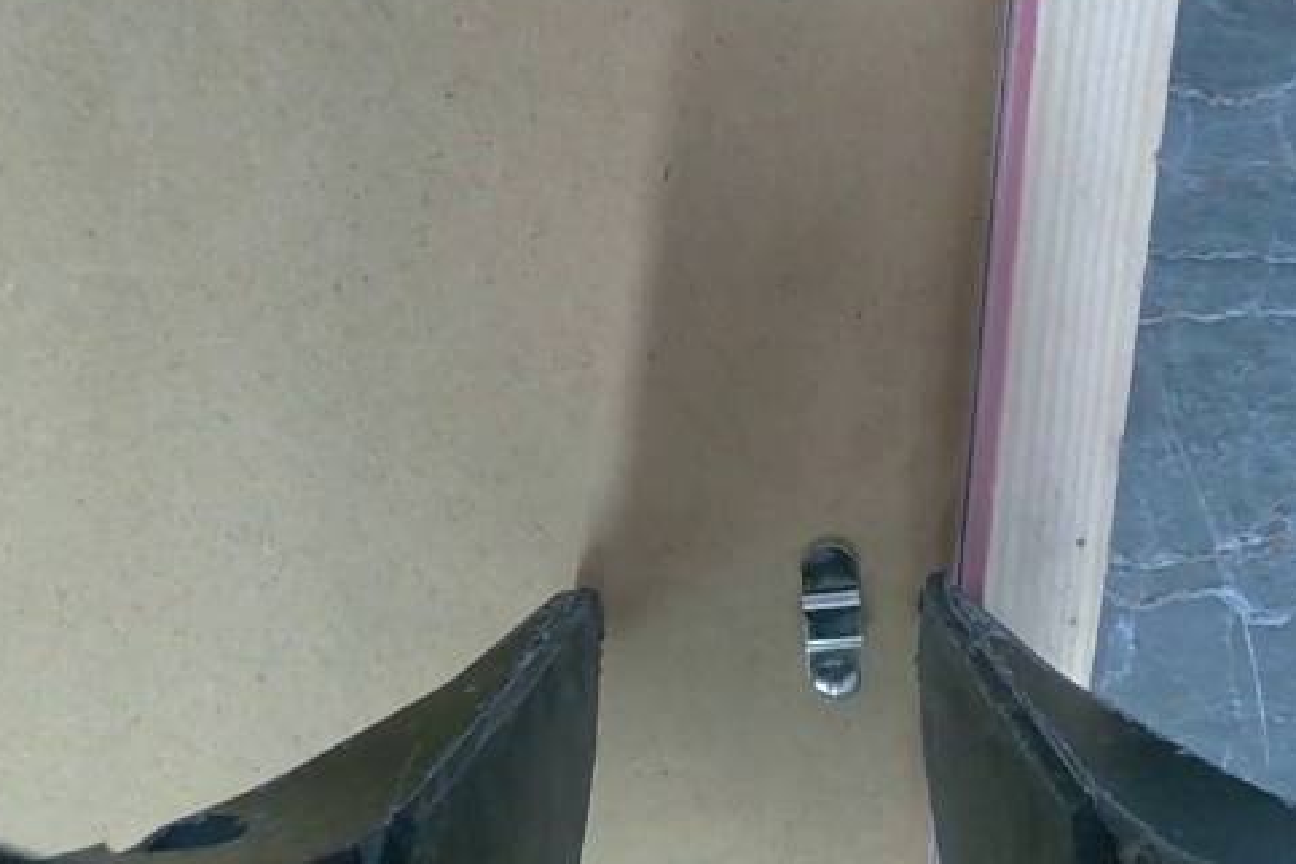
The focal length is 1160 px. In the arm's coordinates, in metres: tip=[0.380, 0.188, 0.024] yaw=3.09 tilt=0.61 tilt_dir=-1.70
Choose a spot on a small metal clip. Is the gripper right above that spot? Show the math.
Small metal clip: pixel (827, 570)
Spot straight below the gripper: (753, 575)
Error right in the image ≈ 0.010 m
Error up in the image ≈ 0.001 m
Image right, in the arm's axes = (cos(yaw), sin(yaw)) = (cos(3.09), sin(3.09)) = (-0.999, 0.052)
Image up, in the arm's axes = (-sin(yaw), cos(yaw)) = (-0.052, -0.999)
Move = error right × image right + error up × image up = 0.010 × (-0.999, 0.052) + 0.001 × (-0.052, -0.999) = (-0.010, 0.000) m
Target = tip + move = (0.380, 0.188) + (-0.010, 0.000) = (0.370, 0.188) m
Length of the move = √((-0.010)² + 0.000²) = 0.010 m
Lined up (within 0.02 m)? 0.010 < 0.02, so yes
